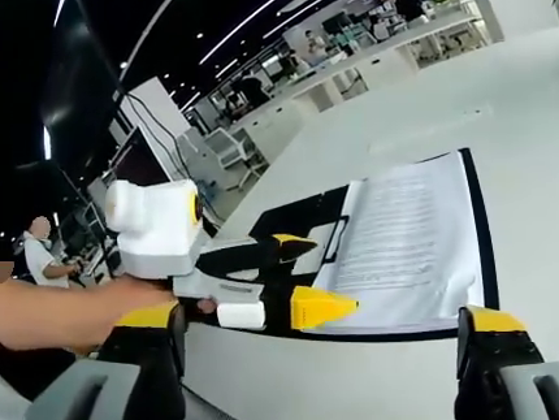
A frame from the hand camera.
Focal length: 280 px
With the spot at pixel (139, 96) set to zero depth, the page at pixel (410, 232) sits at -12 feet.
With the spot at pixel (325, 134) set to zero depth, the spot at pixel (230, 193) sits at 10 feet.
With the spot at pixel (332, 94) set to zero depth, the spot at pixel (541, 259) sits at -10 feet.
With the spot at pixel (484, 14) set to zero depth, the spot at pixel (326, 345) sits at -4 feet.
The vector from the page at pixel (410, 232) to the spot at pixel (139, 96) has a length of 16 feet.
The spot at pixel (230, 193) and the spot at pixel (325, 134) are 10 feet apart.
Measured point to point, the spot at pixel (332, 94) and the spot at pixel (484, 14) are 7 feet apart.
